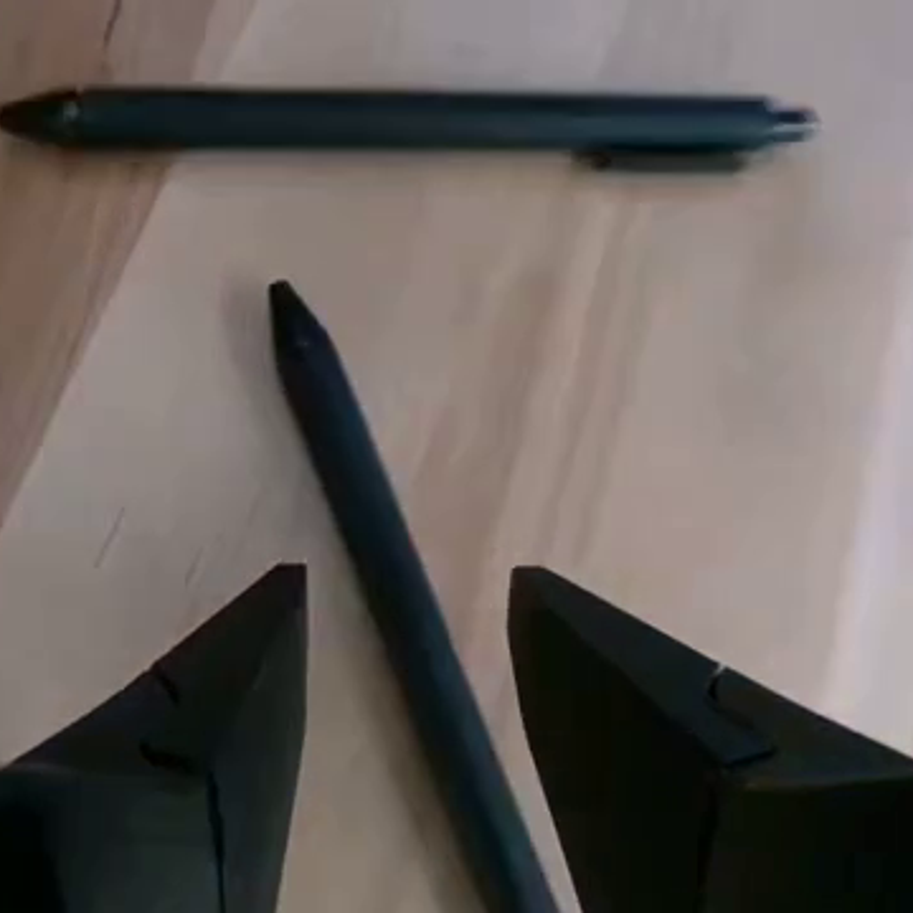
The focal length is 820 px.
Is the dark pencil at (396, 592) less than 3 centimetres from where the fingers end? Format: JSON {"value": true}
